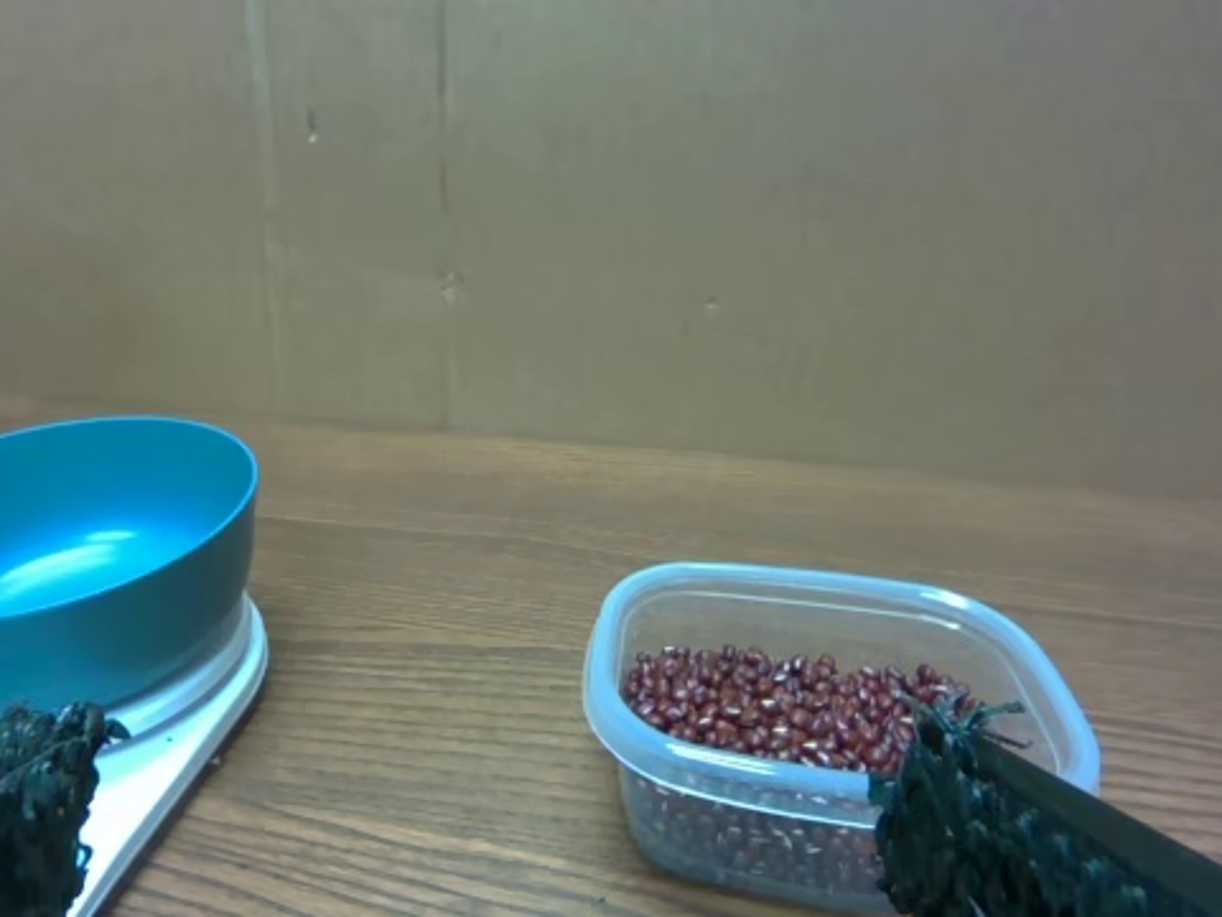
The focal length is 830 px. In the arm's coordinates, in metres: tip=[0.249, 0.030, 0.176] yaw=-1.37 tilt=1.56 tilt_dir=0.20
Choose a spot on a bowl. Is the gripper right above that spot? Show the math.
Bowl: pixel (26, 574)
Going straight down, the gripper lands: below the image
Offset right in the image ≈ -0.227 m
Offset up in the image ≈ 0.259 m
Image right, in the arm's axes = (cos(yaw), sin(yaw)) = (cos(-1.37), sin(-1.37)) = (0.199, -0.980)
Image up, in the arm's axes = (-sin(yaw), cos(yaw)) = (0.980, 0.199)
Move = offset right · image right + offset up · image up = -0.227 · (0.199, -0.980) + 0.259 · (0.980, 0.199) = (0.209, 0.274) m
Goal = tip + move = (0.249, 0.030) + (0.209, 0.274) = (0.458, 0.304) m
Length of the move = √(0.209² + 0.274²) = 0.345 m
Lined up (within 0.02 m)? 0.345 ≥ 0.02, so no
